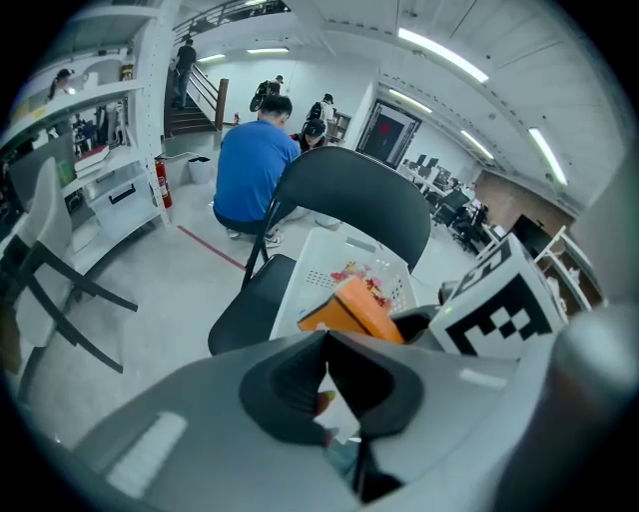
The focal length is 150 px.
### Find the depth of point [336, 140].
305 centimetres.

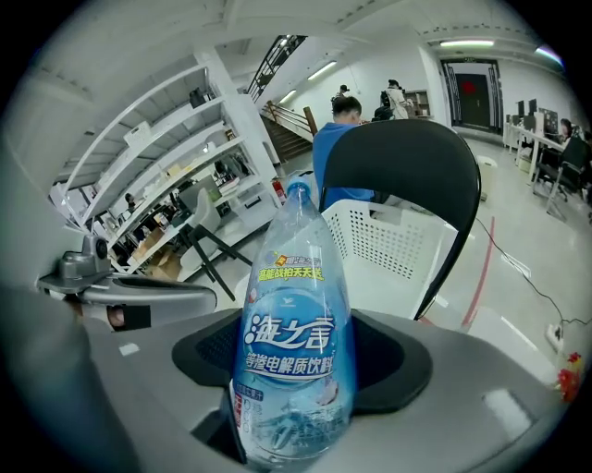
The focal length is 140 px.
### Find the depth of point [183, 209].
123 centimetres.

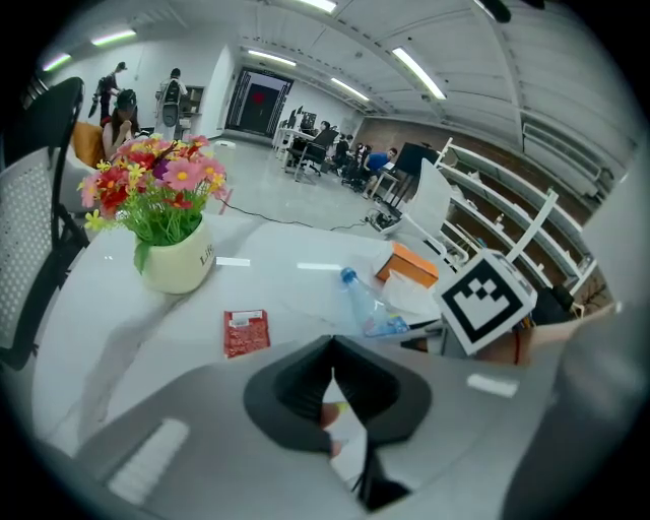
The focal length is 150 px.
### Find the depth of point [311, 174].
308 centimetres.

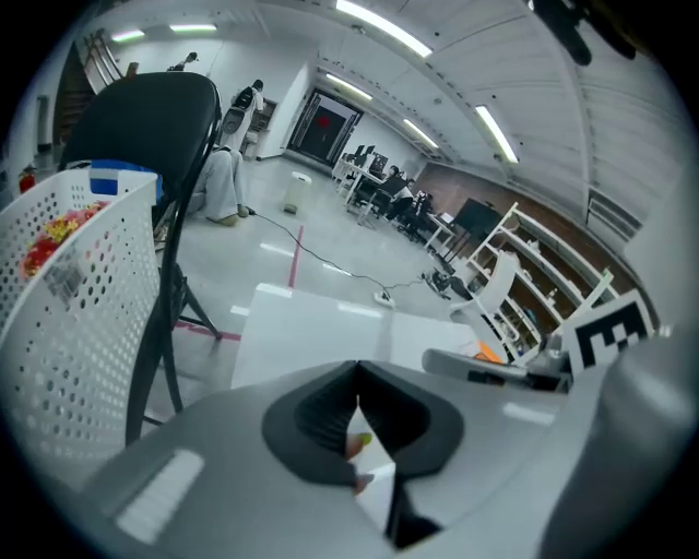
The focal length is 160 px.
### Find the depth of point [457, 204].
398 centimetres.

